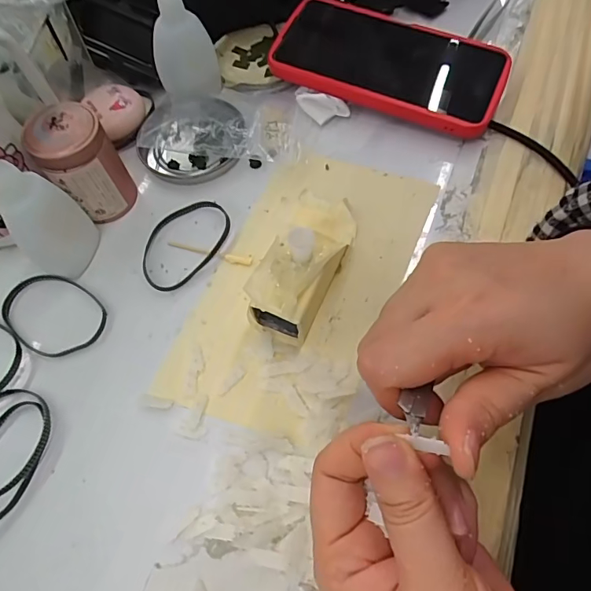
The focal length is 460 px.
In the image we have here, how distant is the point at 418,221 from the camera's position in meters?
0.299

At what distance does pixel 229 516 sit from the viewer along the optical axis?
22.6 centimetres

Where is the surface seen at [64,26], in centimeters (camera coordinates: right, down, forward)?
(-16.8, -19.6, 33.5)

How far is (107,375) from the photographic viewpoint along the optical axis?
266 mm

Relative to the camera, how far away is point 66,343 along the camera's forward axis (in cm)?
27.7

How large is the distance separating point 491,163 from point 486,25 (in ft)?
0.502

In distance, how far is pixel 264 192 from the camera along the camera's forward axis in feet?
1.041

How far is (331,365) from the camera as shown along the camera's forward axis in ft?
0.852

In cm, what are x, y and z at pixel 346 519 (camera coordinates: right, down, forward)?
(1.9, 8.4, 17.2)

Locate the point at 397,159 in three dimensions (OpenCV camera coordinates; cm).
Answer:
(7.3, -9.8, 32.9)

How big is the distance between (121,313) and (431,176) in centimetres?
22.5

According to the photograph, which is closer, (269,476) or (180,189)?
(269,476)

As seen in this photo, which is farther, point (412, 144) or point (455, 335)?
point (412, 144)

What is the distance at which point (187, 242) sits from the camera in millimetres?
305

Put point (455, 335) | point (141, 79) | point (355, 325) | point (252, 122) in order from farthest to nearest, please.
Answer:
point (141, 79) > point (252, 122) > point (355, 325) > point (455, 335)

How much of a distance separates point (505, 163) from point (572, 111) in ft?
0.234

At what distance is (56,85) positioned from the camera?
0.342 m

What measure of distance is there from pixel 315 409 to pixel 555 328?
0.417 ft

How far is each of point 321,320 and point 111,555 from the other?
162 mm

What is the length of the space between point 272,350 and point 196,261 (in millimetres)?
80

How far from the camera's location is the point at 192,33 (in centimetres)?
32.7

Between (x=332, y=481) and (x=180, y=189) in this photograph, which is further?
(x=180, y=189)

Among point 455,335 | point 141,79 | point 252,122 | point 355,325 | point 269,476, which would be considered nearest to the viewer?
point 455,335
